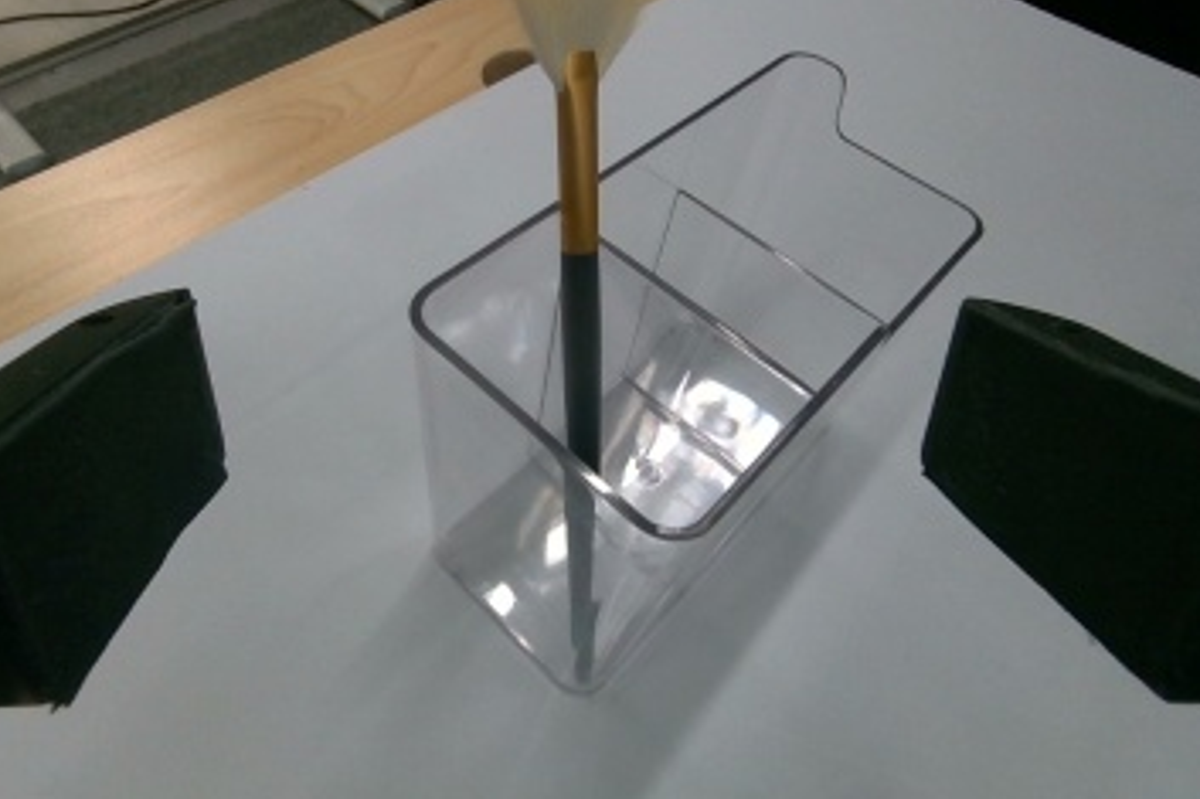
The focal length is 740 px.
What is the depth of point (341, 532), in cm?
20.8
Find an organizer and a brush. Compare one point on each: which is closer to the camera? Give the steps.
Organizer: at (729, 263), depth ≈ 18.1 cm
Brush: at (583, 25), depth ≈ 12.2 cm
Comparison: 12.2 < 18.1
Closer to the camera: brush
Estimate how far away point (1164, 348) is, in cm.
27.0
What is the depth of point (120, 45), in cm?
145.9
